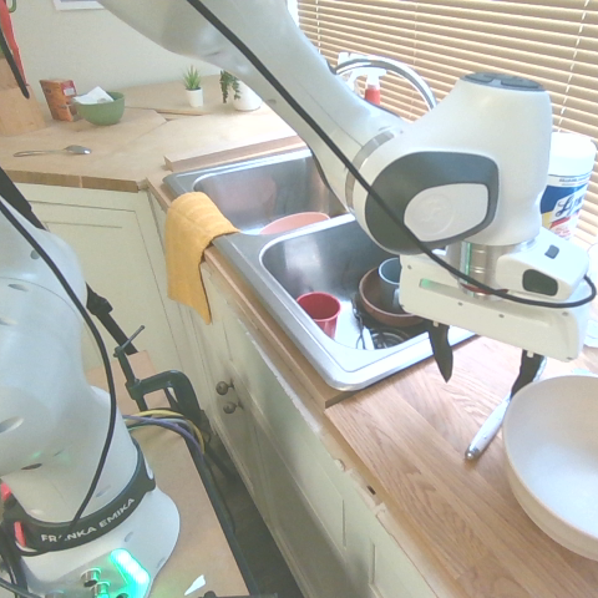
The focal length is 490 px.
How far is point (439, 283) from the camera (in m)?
0.522
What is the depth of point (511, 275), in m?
0.441
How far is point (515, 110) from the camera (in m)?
0.369
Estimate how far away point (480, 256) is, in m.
0.441
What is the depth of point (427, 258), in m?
0.512
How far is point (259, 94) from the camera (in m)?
0.405
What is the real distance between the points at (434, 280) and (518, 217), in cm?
12.8
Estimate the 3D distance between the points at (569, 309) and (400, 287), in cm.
18.4
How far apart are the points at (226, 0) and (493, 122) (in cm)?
20.4
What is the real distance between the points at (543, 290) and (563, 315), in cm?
3.5
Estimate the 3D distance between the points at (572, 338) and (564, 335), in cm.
0.8
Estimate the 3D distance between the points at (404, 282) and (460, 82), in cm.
22.2
